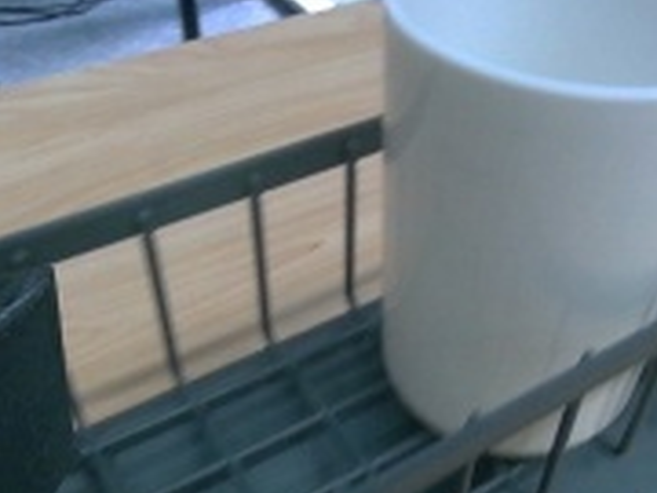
Quick check: how far is the spot at [304, 166] from the spot at [396, 253] in mm?
roughly 38 millimetres
How far from the spot at [114, 151] is the spot at [483, 425] in mm?
roughly 276 millimetres
I want to know how far the spot at [304, 166] is from the camera. Give it in mm.
roughly 192 millimetres
Less than 100 millimetres between the lens and the spot at [392, 414]?
no
Please determine how far apart the spot at [432, 436] and the spot at [392, 414] are. Give it in mm.
roughly 15 millimetres
Need the closer of the spot at [52, 122] and the spot at [483, 425] to the camera.
the spot at [483, 425]
How far is the spot at [114, 151] from me, looking through this camera in mm?
roughly 368 millimetres
